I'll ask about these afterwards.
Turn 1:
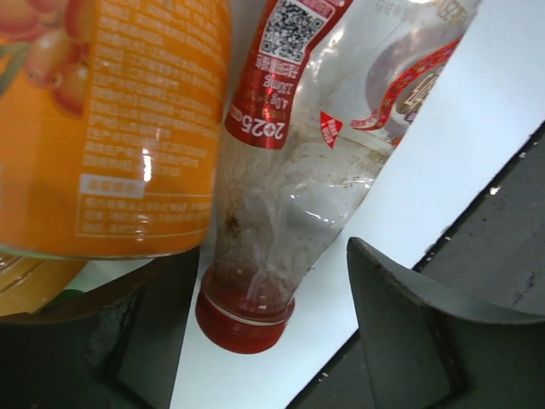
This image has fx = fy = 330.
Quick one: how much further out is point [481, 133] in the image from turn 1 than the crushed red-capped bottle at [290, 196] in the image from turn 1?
Approx. 5.1 cm
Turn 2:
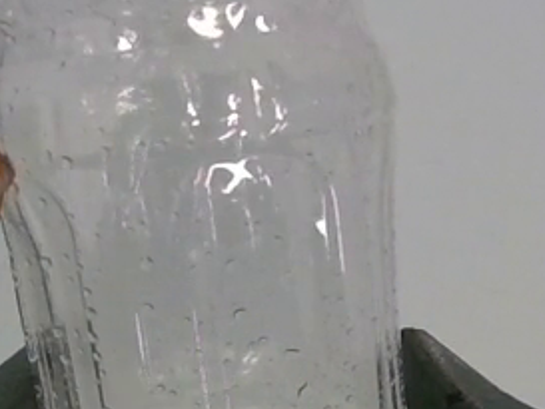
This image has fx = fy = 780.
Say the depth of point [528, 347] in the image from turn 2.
Approx. 41.8 cm
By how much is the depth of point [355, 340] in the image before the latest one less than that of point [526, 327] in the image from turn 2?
23.6 cm
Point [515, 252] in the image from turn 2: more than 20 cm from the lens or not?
Yes
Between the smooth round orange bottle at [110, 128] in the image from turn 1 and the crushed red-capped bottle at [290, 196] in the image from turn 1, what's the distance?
Approx. 5.3 cm
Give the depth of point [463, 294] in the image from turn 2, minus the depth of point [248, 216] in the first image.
31.5 cm
